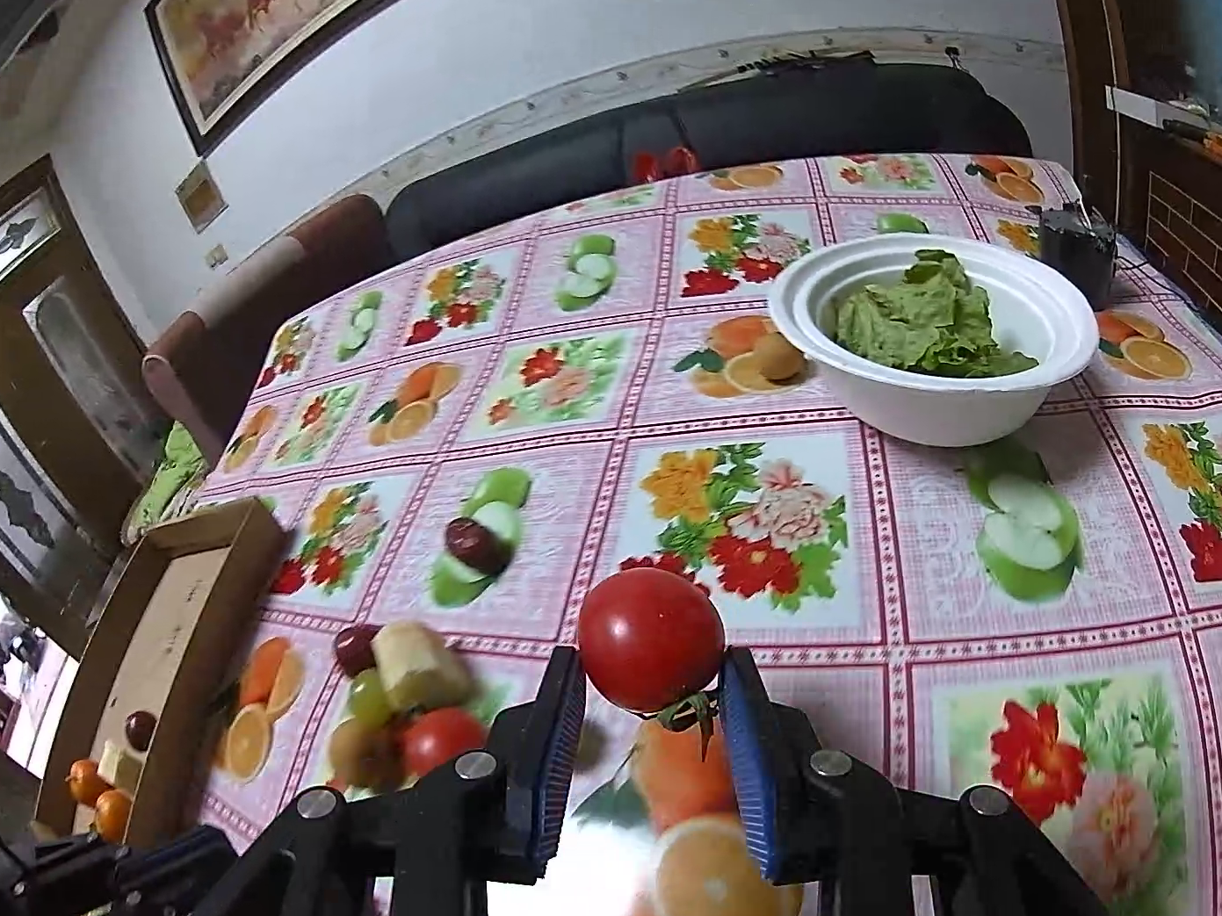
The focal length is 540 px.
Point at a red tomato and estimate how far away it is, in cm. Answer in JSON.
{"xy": [652, 642], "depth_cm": 10.9}
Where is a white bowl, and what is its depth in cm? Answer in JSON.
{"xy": [933, 394], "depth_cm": 16.7}
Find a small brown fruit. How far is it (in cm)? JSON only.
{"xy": [781, 359], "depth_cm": 26.2}
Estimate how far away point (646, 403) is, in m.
0.290
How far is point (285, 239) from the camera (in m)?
1.204
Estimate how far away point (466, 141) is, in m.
1.346
